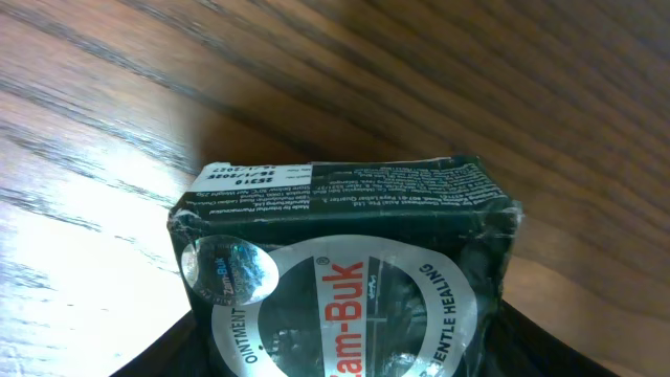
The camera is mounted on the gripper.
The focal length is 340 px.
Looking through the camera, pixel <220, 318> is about 6.6 centimeters away.
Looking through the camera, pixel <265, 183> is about 6.8 centimeters away.
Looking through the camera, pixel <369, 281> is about 6.2 centimeters away.
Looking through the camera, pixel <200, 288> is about 6.3 centimeters away.
